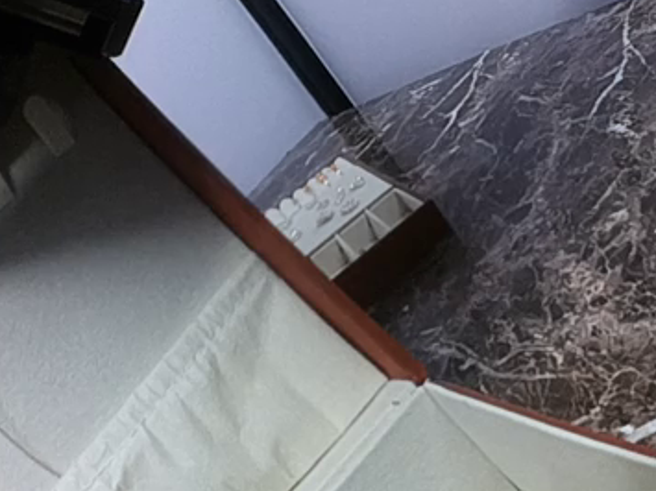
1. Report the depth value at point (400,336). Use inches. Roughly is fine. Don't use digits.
Twelve inches
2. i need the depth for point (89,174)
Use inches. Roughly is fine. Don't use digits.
Seven inches
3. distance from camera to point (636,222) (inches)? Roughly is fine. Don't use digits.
Ten inches
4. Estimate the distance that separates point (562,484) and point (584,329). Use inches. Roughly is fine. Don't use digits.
Four inches
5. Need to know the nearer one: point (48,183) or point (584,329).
Point (48,183)
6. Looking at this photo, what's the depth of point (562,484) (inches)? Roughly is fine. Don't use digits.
Six inches
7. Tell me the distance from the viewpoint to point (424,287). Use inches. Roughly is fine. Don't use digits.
Thirteen inches
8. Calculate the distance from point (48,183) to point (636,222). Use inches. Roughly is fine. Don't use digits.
Nine inches
